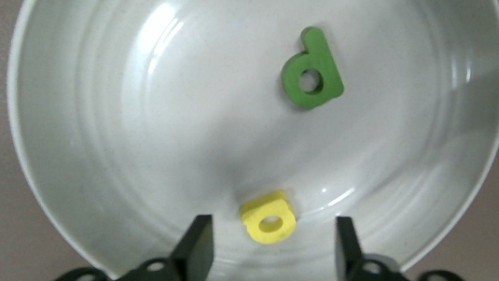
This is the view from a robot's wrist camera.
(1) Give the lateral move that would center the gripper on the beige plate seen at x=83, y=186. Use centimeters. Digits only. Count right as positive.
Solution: -8.1
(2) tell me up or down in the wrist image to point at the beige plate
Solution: up
